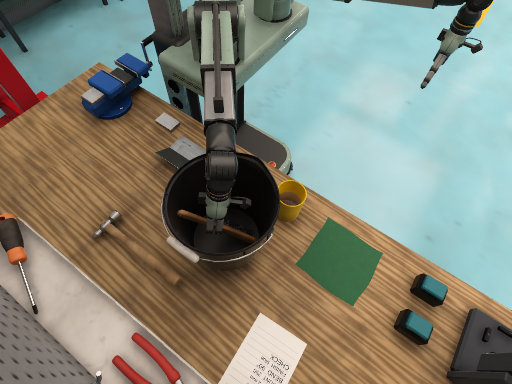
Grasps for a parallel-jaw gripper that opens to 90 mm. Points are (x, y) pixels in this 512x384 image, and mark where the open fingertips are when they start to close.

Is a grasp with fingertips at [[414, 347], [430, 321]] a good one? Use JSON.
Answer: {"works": true}

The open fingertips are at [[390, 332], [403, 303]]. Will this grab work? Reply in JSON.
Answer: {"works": false, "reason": "slips"}

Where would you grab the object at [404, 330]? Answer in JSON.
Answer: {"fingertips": [[408, 342], [419, 313]]}

